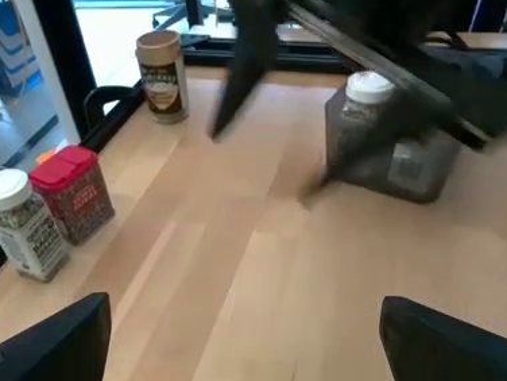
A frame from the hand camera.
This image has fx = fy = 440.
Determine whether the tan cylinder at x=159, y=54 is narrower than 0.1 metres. Yes.
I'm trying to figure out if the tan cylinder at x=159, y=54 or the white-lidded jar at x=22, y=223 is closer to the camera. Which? white-lidded jar
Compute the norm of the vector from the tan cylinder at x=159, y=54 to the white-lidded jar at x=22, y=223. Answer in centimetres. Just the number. 29.9
